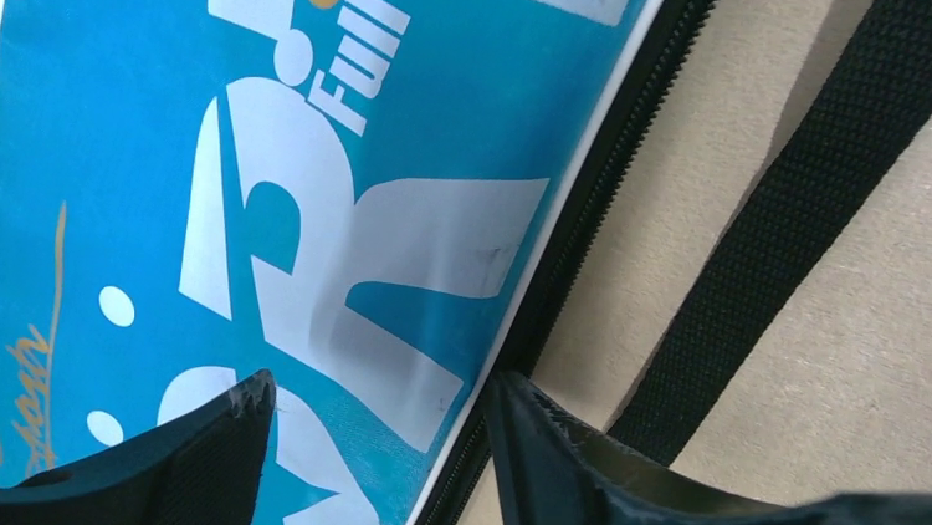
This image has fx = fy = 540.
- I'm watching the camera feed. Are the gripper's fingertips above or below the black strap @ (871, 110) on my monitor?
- below
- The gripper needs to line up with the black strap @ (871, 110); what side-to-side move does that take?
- 9.9 cm right
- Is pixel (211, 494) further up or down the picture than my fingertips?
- down
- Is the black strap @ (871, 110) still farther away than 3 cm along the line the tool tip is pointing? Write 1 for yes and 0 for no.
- 0
